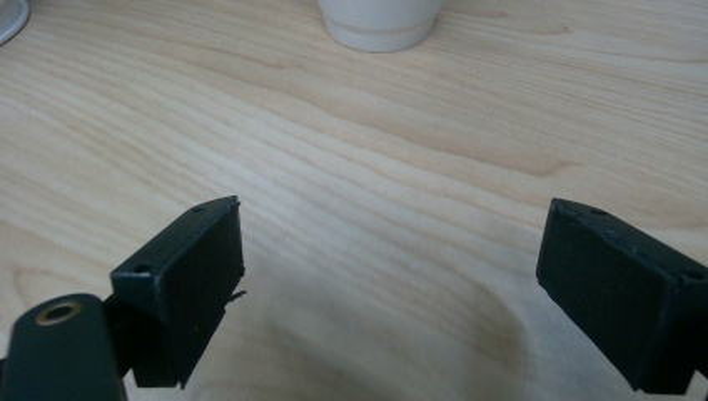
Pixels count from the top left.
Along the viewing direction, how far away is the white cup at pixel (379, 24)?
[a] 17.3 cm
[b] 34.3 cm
a

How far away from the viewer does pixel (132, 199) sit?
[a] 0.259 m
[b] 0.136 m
b

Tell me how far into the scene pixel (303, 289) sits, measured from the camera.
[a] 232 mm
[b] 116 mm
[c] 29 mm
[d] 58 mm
b

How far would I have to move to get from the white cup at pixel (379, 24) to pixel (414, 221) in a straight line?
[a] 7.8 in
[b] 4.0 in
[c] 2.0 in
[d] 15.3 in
b

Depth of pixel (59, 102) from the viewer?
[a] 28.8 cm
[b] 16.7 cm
b

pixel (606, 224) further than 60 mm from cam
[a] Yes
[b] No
a

